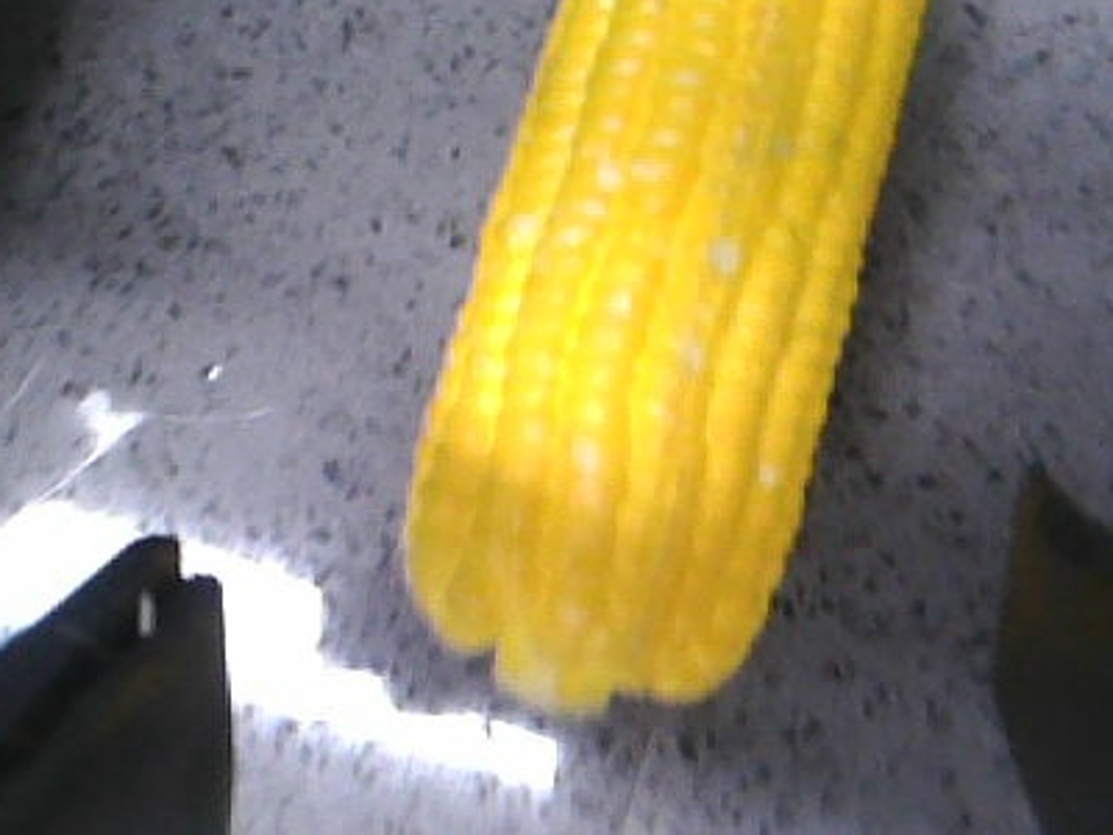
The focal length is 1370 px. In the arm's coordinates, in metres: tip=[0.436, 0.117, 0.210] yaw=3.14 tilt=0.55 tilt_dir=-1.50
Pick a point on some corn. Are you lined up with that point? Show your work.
Corn: pixel (616, 460)
Going straight down, the gripper lands at: (629, 592)
Offset right in the image ≈ -0.001 m
Offset up in the image ≈ 0.015 m
Image right, in the arm's axes = (cos(yaw), sin(yaw)) = (cos(3.14), sin(3.14)) = (-1.000, 0.002)
Image up, in the arm's axes = (-sin(yaw), cos(yaw)) = (-0.002, -1.000)
Move = offset right × image right + offset up × image up = -0.001 × (-1.000, 0.002) + 0.015 × (-0.002, -1.000) = (0.001, -0.015) m
Goal = tip + move = (0.436, 0.117) + (0.001, -0.015) = (0.437, 0.102) m
Length of the move = √(0.001² + (-0.015)²) = 0.015 m
Lined up (within 0.02 m)? 0.015 < 0.02, so yes
